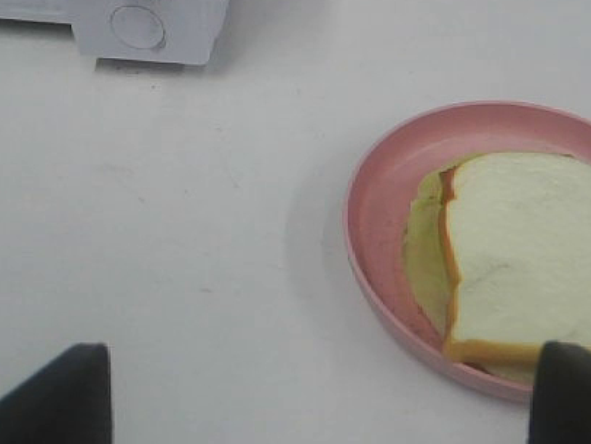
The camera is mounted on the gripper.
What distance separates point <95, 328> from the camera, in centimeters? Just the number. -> 40.7
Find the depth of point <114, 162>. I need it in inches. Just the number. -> 19.1
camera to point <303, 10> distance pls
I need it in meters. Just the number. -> 0.591
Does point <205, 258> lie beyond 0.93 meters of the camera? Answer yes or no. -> No.
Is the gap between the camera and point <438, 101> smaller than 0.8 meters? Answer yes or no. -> Yes.
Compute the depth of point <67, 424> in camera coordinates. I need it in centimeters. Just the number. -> 10.0
